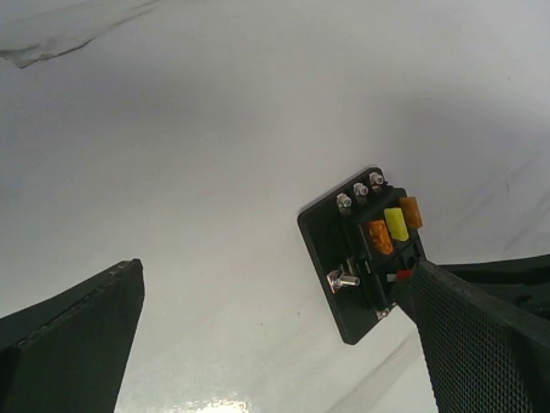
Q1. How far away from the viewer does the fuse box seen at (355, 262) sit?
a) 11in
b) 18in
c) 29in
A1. a) 11in

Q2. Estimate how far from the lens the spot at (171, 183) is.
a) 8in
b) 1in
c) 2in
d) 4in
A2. a) 8in

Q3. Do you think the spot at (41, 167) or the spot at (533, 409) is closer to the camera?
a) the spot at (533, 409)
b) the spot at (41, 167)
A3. a) the spot at (533, 409)

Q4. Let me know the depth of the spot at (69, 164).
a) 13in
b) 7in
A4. b) 7in

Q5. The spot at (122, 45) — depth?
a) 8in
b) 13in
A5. a) 8in

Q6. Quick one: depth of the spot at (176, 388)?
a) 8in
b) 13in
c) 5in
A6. a) 8in

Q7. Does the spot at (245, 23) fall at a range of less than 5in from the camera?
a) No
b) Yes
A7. a) No

